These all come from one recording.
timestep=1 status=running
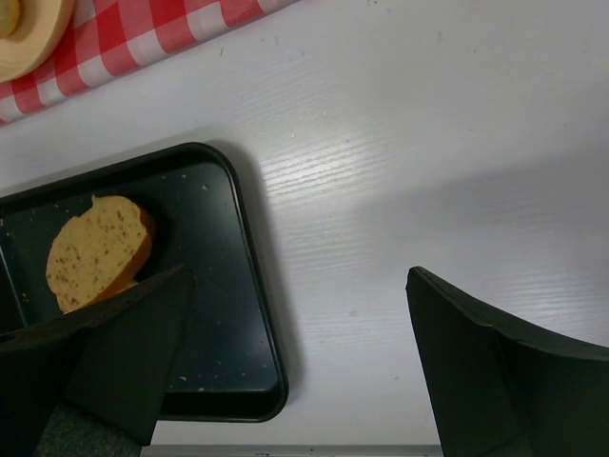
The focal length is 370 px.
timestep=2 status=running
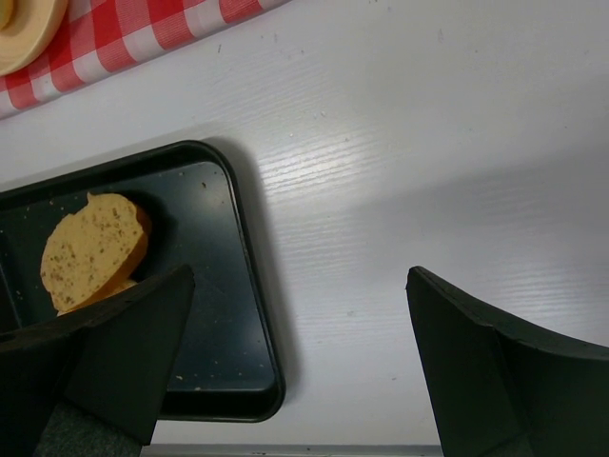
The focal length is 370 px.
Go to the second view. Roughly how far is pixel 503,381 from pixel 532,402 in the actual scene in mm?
Around 10 mm, point to point.
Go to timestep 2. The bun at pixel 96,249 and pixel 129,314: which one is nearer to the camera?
The nearer one is pixel 129,314.
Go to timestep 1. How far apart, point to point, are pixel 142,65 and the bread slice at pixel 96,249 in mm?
My estimate is 160 mm.
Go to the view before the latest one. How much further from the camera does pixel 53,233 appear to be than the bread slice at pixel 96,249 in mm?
I'd say 58 mm.
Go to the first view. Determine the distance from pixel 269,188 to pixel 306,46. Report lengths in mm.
Roughly 107 mm.
